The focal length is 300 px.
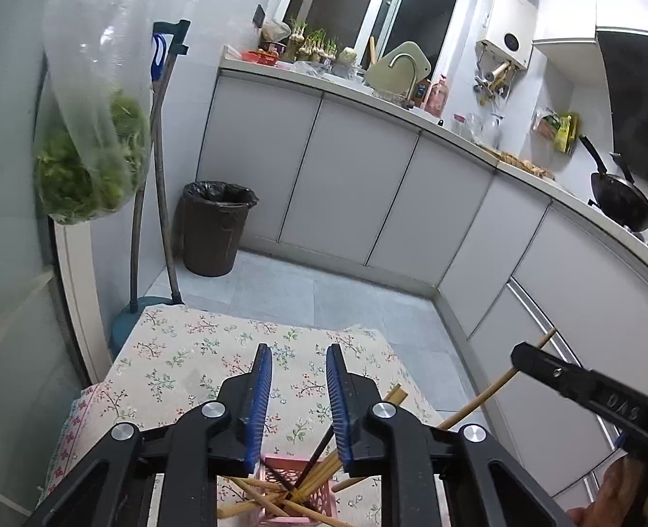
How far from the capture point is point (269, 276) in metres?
1.215

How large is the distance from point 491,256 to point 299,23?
5.157ft

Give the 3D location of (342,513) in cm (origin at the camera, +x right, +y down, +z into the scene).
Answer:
(3.3, 33.0, 29.5)

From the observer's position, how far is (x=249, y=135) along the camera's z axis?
1.056 metres

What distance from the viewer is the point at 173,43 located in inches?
14.66

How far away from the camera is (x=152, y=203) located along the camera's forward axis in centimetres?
77.0

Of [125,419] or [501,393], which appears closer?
[125,419]

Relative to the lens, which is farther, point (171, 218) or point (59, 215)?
point (171, 218)

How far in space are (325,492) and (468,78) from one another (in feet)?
6.598

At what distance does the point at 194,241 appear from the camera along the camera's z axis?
996 mm

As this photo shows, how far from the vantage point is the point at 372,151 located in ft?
3.654

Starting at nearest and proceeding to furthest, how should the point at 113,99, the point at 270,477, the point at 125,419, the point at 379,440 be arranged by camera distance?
1. the point at 379,440
2. the point at 113,99
3. the point at 270,477
4. the point at 125,419

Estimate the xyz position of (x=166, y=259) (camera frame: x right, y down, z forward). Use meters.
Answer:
(-0.360, -0.014, 0.620)

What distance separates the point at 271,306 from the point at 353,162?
0.637 m

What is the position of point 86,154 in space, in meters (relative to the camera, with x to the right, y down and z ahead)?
(-0.144, -0.070, 0.131)

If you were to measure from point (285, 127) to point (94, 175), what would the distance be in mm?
1017

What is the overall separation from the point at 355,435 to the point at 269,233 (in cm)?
123.7

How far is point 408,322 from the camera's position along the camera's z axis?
126.0 cm

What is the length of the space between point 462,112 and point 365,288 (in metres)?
1.227

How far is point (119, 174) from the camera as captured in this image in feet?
0.516

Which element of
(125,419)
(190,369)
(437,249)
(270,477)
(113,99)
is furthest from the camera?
(437,249)

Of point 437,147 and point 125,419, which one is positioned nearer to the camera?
point 125,419

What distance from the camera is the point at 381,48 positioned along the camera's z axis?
57.83 inches
